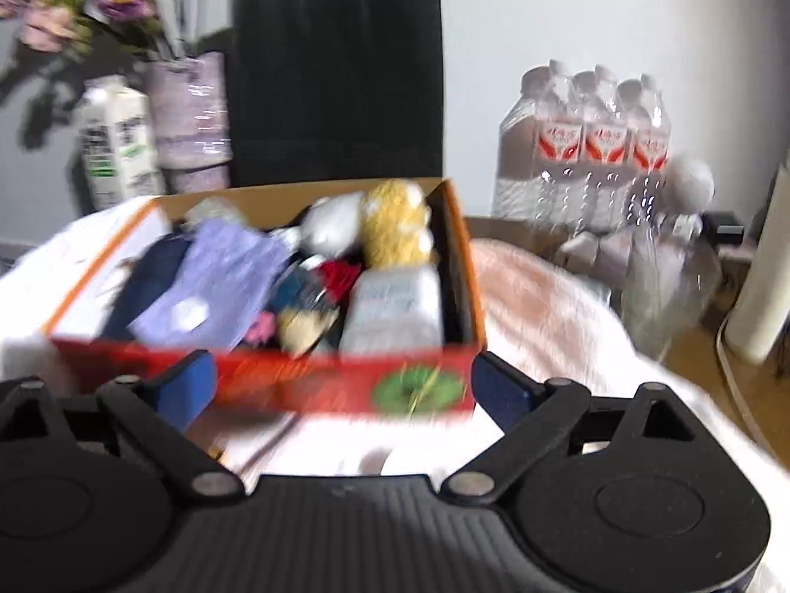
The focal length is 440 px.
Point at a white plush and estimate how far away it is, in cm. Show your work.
Position in the image: (332, 223)
Opposite edges: (302, 222), (360, 227)
Size in pixels = √((360 − 302)² + (227 − 222)²) = 58 px
Real size ≈ 5.4 cm
Distance = focal length × real size ÷ size in pixels = 440 × 5.4 ÷ 58 = 41.0 cm
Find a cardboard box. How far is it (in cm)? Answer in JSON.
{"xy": [256, 379], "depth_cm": 25.4}
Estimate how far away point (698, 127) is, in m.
0.428
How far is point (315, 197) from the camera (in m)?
0.432
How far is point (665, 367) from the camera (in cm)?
29.7
